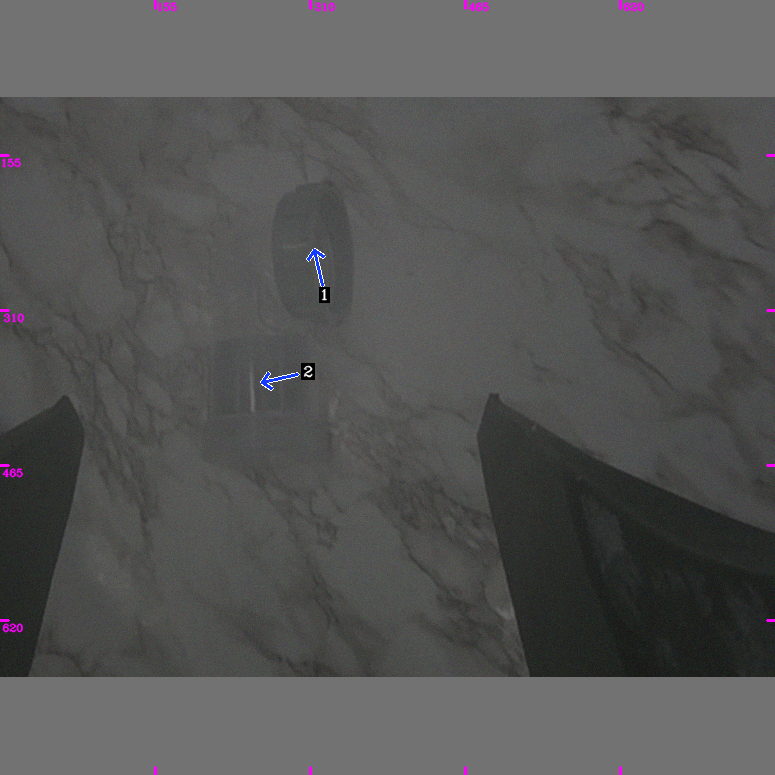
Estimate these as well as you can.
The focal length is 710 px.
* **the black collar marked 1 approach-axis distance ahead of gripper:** 15 cm
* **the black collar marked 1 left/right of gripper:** right
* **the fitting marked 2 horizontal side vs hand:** left
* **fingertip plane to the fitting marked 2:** 10 cm
